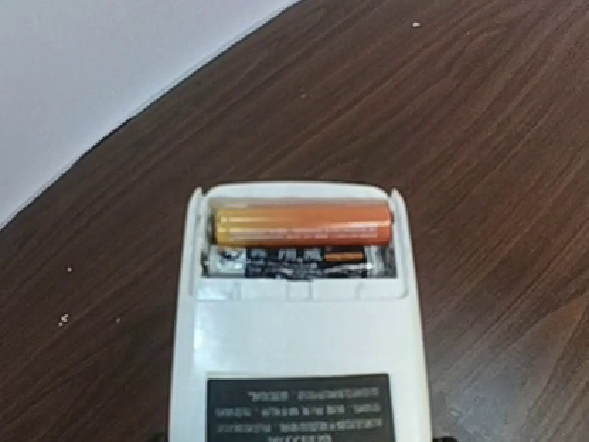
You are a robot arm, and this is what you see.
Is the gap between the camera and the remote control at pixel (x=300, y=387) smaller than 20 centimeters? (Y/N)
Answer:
Y
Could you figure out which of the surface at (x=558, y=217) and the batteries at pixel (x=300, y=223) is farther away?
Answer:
surface at (x=558, y=217)
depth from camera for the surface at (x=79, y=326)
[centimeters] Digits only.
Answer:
33.0
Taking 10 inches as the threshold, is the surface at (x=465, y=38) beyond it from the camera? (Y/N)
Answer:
Y
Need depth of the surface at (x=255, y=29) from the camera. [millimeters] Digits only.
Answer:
510
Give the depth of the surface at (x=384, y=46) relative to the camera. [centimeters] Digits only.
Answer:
42.3
